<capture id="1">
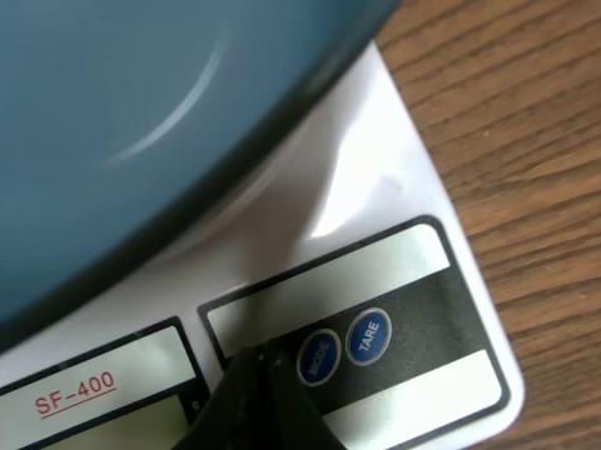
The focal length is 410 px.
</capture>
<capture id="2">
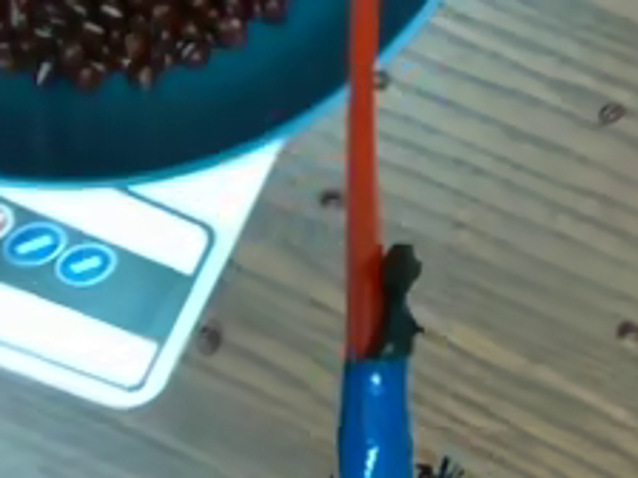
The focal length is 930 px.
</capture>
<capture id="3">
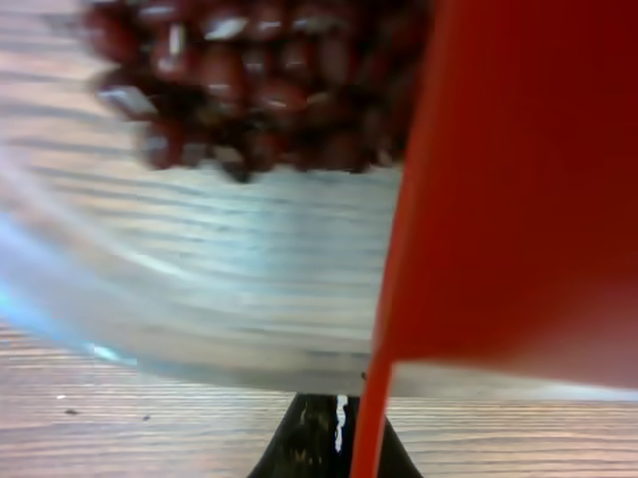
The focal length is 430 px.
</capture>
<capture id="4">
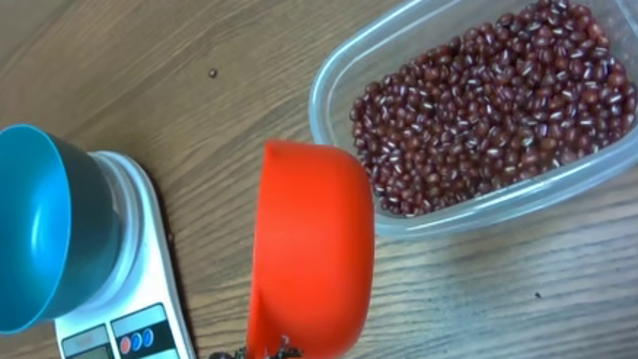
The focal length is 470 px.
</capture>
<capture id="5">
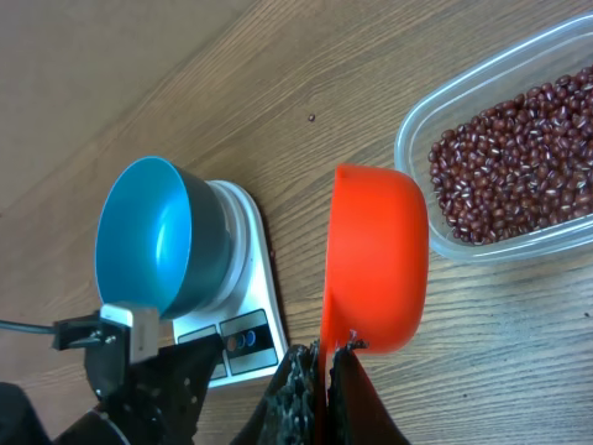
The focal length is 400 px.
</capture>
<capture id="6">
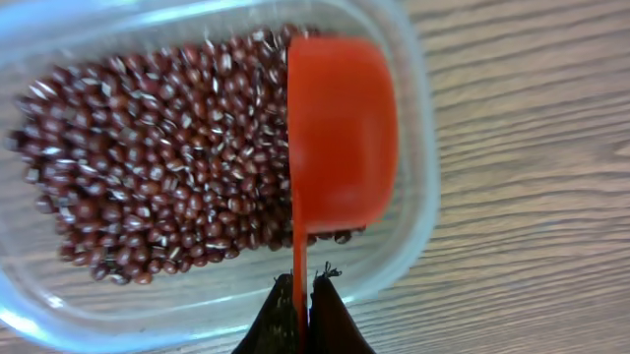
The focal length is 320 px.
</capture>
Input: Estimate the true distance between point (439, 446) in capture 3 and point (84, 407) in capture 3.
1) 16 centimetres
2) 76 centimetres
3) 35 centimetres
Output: 1
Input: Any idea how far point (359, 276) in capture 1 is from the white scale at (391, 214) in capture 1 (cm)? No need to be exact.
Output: 2 centimetres.
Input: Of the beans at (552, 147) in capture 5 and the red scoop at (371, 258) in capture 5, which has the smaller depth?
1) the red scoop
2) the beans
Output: 1
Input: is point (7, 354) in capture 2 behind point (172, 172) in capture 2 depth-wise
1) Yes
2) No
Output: 1
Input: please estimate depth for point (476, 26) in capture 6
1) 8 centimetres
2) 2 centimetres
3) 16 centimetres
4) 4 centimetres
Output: 3
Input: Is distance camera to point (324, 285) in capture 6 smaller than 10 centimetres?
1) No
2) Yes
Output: 2
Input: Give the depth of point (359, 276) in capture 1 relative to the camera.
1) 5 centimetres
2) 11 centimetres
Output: 2
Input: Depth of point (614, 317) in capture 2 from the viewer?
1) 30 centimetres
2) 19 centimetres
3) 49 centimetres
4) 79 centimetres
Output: 1
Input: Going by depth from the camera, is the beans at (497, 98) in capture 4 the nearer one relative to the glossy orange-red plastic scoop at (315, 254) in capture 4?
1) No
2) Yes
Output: 1
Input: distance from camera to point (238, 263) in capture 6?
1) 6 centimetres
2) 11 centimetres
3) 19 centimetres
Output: 3
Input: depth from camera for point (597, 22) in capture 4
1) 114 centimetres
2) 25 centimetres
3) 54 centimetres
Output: 2
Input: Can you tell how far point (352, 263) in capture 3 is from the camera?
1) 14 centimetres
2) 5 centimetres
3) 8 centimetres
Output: 1
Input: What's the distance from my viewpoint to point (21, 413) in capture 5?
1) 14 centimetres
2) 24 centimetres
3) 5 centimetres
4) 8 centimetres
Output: 2
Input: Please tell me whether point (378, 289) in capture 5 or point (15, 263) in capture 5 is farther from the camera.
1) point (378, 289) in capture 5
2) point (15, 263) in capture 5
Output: 2
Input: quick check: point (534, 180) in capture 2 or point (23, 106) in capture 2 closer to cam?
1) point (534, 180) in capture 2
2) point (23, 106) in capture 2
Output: 2
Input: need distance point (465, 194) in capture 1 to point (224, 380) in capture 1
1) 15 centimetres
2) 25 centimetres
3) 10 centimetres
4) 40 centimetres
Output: 3
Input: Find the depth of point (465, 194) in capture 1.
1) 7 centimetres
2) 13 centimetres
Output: 2
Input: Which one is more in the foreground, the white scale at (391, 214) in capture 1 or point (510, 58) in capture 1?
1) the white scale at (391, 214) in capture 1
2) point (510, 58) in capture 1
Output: 1
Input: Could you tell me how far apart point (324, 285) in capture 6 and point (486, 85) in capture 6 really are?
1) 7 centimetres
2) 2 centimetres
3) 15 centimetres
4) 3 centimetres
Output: 3
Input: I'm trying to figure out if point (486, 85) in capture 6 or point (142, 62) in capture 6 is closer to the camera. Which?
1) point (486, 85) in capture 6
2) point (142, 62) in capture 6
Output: 2
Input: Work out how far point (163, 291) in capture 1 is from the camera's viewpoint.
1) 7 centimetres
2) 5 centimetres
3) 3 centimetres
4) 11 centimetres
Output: 4
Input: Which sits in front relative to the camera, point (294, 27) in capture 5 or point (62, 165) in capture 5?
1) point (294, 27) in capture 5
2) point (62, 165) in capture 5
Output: 1
